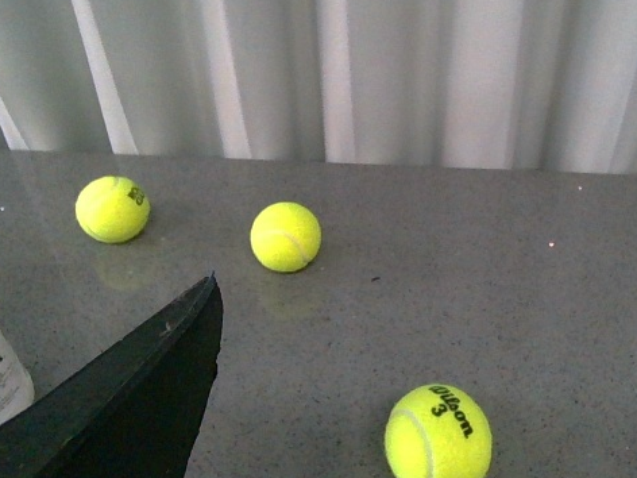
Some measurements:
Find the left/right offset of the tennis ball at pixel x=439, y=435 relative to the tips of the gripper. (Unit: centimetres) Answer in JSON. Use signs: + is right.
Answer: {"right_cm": 1.8}
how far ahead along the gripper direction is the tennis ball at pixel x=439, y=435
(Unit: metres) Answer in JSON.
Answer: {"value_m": 0.120}
